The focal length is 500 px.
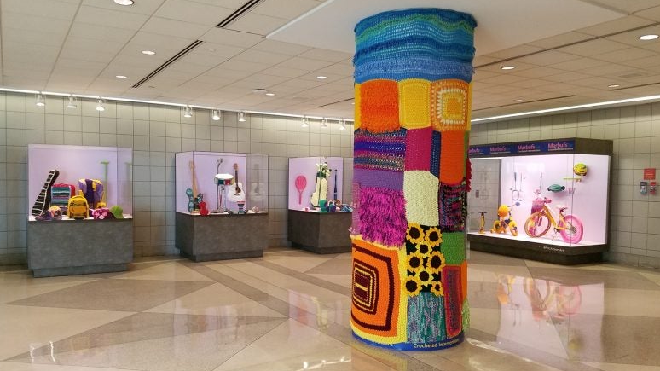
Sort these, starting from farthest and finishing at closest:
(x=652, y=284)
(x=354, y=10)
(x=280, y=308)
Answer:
(x=652, y=284), (x=280, y=308), (x=354, y=10)

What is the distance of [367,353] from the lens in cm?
448

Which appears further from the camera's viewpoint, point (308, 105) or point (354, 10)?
point (308, 105)

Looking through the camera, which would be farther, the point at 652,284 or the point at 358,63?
the point at 652,284

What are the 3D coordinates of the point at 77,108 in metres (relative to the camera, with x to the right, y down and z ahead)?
(-4.70, -1.43, 9.31)

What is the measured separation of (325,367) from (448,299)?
1260 mm

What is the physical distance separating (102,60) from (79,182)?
3.23 m

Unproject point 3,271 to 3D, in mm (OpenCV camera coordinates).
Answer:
(-5392, 1424, 8268)

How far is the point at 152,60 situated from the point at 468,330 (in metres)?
4.94

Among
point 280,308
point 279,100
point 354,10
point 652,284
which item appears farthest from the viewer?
point 279,100

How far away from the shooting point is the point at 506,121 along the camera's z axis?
11.8m

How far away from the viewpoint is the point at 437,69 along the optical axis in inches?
173

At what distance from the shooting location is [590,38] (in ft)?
17.5

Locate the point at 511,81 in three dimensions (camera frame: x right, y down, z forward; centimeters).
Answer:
(269, -155, 747)

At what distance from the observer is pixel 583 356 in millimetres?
4542

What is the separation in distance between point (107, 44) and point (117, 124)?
4.38m

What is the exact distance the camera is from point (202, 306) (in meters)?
6.15

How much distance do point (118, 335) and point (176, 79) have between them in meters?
4.00

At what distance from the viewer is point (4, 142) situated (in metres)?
8.76

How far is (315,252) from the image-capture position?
10630 mm

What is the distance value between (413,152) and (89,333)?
3687 mm

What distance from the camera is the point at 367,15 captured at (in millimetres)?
4503

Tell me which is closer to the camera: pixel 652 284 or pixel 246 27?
pixel 246 27
